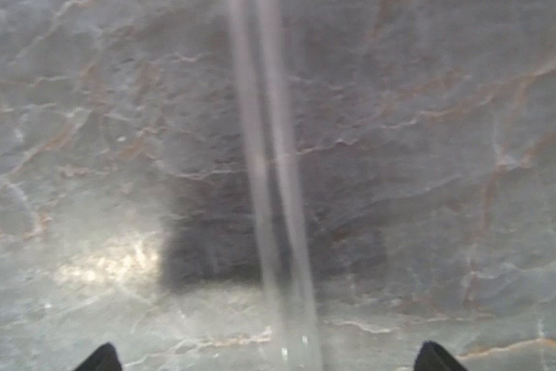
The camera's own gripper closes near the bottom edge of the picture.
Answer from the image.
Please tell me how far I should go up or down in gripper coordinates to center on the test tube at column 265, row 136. It's 5 cm up.
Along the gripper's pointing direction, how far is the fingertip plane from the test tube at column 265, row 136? 3 cm or so.
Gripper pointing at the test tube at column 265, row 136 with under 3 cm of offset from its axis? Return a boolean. False
